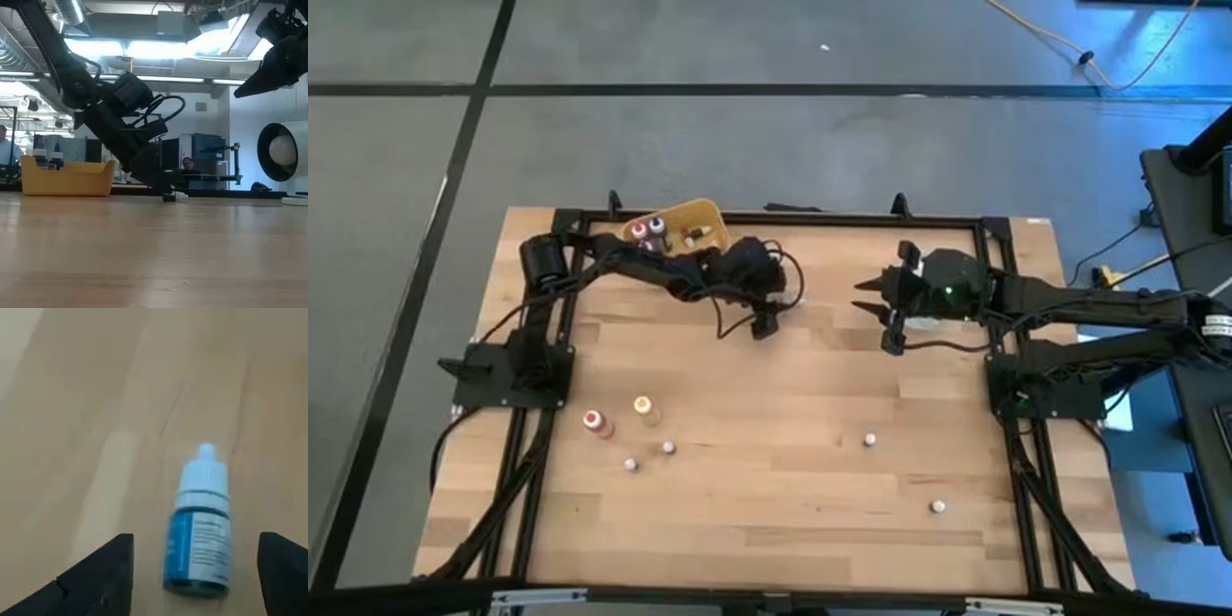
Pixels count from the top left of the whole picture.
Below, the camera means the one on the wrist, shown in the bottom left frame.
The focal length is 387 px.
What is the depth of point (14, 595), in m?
0.117
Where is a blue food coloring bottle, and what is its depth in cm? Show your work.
Position in the image: (199, 534)
Edges: (170, 517), (231, 523)
Apparent span = √((231 − 170)² + (523 − 517)²) = 61 px
Actual span ≈ 1.9 cm
Depth = focal length × actual span / apparent span = 387 × 1.9 / 61 = 12.1 cm
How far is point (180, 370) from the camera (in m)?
0.155
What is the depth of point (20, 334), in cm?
16.6
